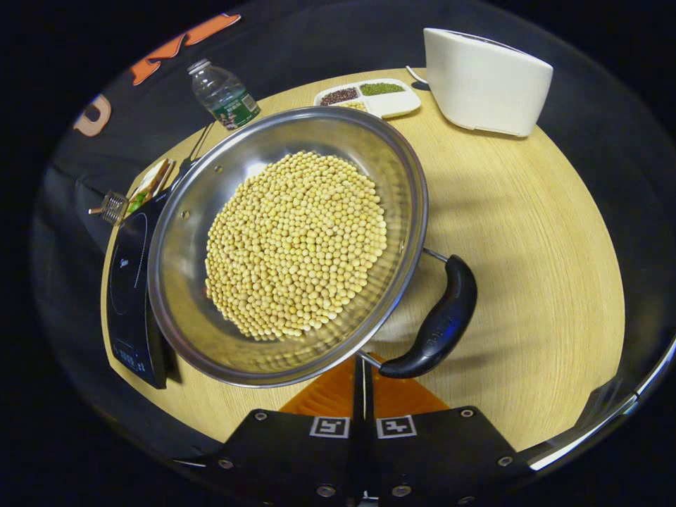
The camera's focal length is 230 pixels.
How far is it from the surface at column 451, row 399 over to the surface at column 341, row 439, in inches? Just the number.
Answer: 5.0
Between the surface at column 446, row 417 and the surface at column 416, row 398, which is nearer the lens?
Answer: surface at column 446, row 417
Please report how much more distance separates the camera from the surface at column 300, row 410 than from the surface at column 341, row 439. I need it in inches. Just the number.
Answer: 0.9
